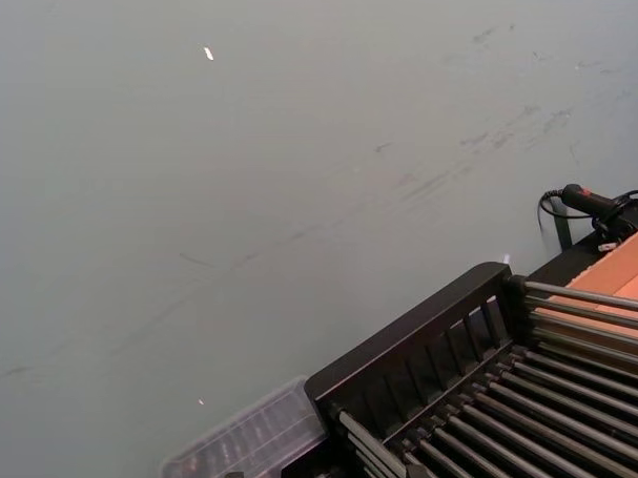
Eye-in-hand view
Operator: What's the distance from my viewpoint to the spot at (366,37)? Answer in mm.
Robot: 398 mm.
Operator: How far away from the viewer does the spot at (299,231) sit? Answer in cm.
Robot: It's about 43.7 cm away.
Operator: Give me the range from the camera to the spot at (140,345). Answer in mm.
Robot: Around 419 mm.
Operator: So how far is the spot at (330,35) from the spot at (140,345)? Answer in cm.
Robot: Around 35.4 cm.
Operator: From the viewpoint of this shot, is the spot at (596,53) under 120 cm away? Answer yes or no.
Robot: yes
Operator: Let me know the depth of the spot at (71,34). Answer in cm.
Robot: Depth: 31.5 cm.
